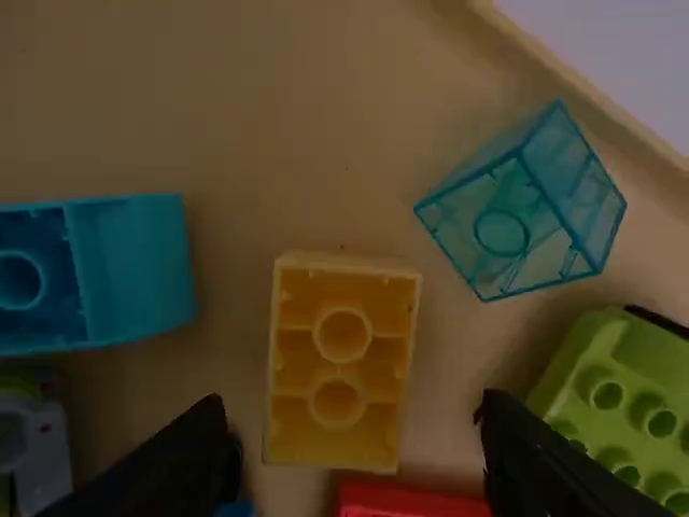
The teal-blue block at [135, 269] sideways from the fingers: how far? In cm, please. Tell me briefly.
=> Around 5.0 centimeters left.
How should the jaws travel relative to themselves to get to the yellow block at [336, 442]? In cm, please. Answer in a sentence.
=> 0.5 centimeters left, 0.8 centimeters down and 0.0 centimeters back to get there.
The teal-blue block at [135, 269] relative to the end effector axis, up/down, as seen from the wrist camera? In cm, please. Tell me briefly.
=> Around 3.0 centimeters up, I think.
